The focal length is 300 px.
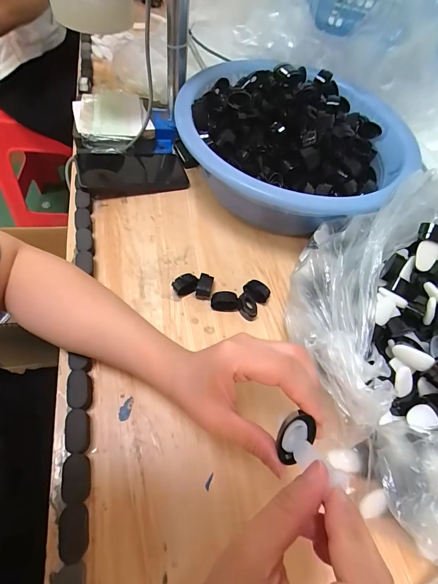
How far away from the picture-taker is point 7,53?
648 mm

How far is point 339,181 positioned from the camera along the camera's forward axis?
0.455m

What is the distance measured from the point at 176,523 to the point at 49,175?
148.0 cm

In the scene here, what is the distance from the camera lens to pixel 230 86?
1.692ft

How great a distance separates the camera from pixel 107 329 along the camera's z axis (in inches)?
10.69

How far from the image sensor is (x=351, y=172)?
452mm

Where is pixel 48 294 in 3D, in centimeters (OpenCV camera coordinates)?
(-15.7, 0.3, 27.9)

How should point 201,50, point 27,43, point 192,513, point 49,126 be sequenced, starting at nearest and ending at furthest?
point 192,513 → point 201,50 → point 27,43 → point 49,126

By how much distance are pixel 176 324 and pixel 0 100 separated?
0.835 meters

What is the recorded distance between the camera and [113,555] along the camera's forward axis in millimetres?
246

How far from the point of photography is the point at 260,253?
0.449m

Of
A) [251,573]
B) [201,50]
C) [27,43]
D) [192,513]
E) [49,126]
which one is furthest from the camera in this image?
[49,126]

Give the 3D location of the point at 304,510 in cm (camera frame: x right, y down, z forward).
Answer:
(4.2, 10.7, 14.8)

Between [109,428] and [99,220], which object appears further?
[99,220]

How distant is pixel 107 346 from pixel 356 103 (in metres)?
0.588

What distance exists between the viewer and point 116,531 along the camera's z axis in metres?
0.254

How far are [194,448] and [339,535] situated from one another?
7.22 inches

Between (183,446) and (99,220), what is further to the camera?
(99,220)

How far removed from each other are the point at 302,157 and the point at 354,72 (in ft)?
0.991

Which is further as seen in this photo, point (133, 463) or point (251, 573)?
point (133, 463)

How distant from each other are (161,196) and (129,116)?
0.164 metres

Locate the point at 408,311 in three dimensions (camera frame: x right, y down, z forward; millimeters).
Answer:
(215, 22, 343)

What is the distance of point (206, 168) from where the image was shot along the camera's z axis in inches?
14.59
